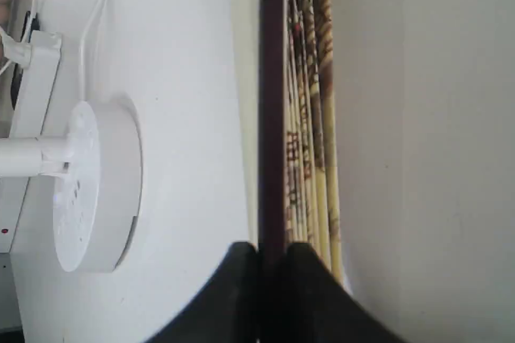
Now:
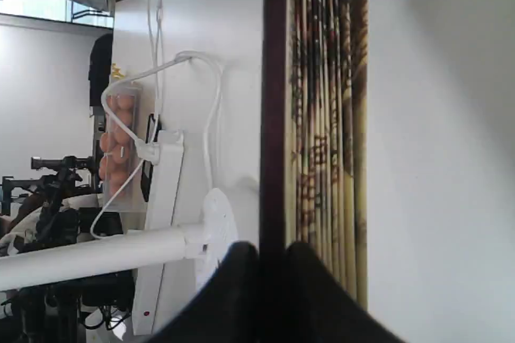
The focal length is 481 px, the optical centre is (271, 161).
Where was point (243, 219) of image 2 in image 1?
[113, 140]
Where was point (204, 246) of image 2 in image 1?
[65, 164]
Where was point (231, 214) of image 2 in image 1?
[97, 131]
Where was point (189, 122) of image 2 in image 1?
[69, 25]
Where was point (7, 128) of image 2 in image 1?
out of view
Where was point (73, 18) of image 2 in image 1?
out of view
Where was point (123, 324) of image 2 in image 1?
out of view
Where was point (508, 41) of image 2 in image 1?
out of view
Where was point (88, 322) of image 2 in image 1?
out of view
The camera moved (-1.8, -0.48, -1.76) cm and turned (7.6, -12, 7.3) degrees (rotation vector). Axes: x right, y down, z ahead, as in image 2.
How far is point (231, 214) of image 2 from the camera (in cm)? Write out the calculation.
In image 1: (97, 131)
Lens distortion: small
Without the rotation = (97, 131) rotated by (-7.6, 12, -7.3) degrees = (206, 210)
Disparity in x = 206 - 231 = -25 px
Pixels from centre = 206 - 271 = -65 px
Depth = (focal length * move right - pixels from centre * move ahead) / disparity = (481 * (-1.8) - (-65) * (-1.76)) / (-25) = (-865.8 - 114.4) / (-25) = -980.2 / (-25) = 39.2 cm
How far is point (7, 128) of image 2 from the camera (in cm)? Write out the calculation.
In image 1: out of view, so can't triangulate
Estimated depth: about 330.8 cm
